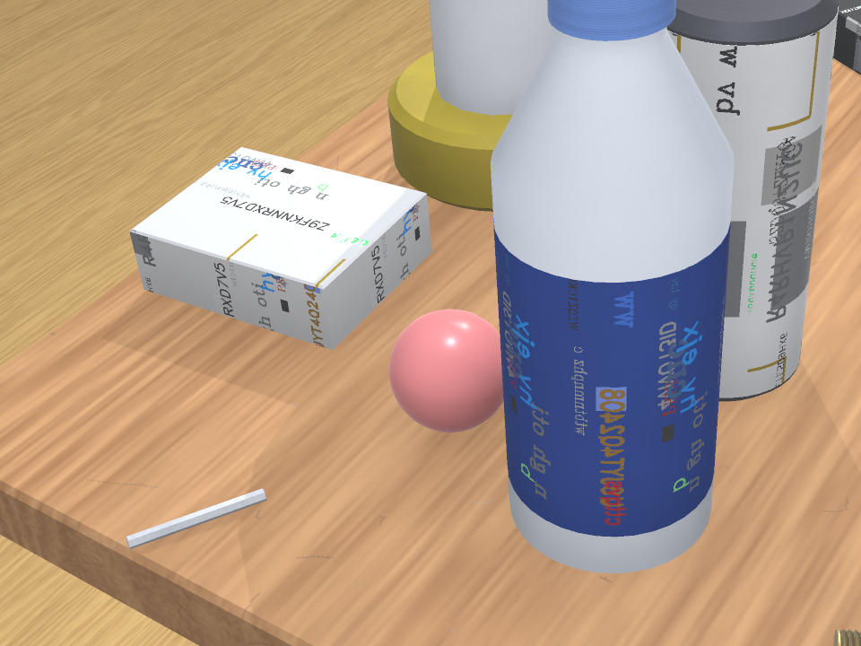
Q1. Can you tell how far the ball at 447,371 is from the camera?
A) 41.8 cm
B) 24.7 cm
A1. A) 41.8 cm

Q2. Let me check the distance from the ball at 447,371 to the bottle at 612,291.
A) 9.9 cm
B) 20.6 cm
A2. A) 9.9 cm

Q3. Taking depth into account, what's the distance between pixel 829,180 and the box at 284,245?
A) 45.0 cm
B) 22.5 cm
A3. B) 22.5 cm

Q4. Tell me which of the bottle at 612,291 and the box at 284,245 is more distant from the lens.
A) the box
B) the bottle
A4. A) the box

